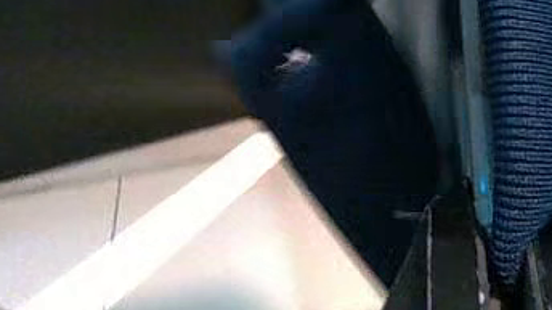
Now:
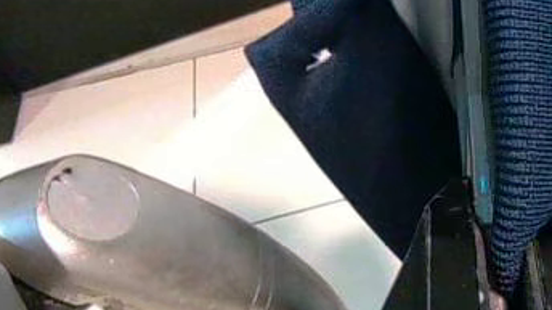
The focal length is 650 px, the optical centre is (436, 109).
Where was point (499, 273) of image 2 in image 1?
on the gripper
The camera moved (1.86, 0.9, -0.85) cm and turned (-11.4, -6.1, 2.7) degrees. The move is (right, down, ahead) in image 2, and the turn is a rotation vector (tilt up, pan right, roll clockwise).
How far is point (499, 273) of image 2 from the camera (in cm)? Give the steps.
Same point in image 1: it moves with the camera, so can't triangulate
Depth ≈ 7.8 cm
